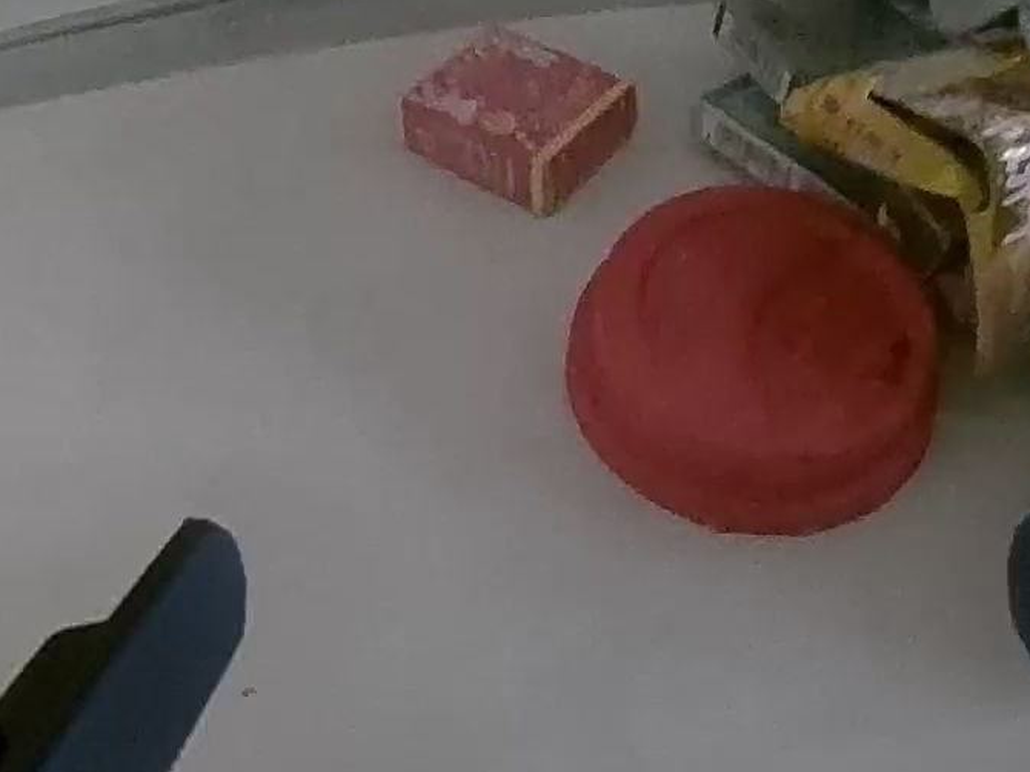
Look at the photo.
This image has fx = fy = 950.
Does moving the red round lid to the image centre require decreasing its x-coordinate?
Yes

To move the red round lid farther from the frame's centre, would a left or right pan of the camera help?
Left

